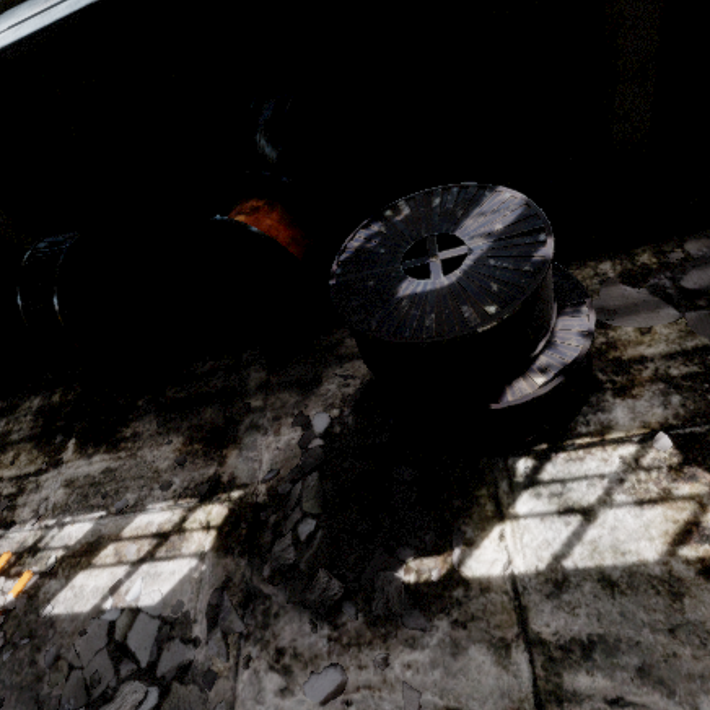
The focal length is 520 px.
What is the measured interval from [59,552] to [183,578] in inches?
80.0

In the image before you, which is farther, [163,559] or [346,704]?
[163,559]

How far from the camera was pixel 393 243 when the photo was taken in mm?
5300

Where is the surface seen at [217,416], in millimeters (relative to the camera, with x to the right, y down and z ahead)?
(-1900, 851, 7076)

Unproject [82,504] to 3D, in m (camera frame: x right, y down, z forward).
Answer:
(-3.72, 2.04, 6.89)

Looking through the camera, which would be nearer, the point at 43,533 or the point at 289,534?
the point at 289,534

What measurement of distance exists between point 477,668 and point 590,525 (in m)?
1.61

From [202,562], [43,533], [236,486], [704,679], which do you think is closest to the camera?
[704,679]

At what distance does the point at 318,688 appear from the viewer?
4650 millimetres

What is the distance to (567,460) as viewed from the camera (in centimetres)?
522

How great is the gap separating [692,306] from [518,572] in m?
3.47

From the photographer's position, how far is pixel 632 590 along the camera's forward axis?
4.39m

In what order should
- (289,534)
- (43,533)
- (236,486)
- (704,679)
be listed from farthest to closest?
(43,533), (236,486), (289,534), (704,679)

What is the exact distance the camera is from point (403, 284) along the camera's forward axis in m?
4.90

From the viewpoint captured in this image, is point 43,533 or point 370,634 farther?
point 43,533

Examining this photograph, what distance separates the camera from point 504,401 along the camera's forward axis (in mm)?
4823

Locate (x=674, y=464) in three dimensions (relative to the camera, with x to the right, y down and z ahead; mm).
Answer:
(2928, 1018, 4895)

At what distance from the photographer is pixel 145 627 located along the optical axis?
5.51 m

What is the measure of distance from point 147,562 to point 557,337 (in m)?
5.20

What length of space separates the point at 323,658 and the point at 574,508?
2.73m

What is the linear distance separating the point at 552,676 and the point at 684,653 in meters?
0.99

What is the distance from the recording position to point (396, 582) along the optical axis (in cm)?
495

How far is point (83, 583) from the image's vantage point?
6107 mm
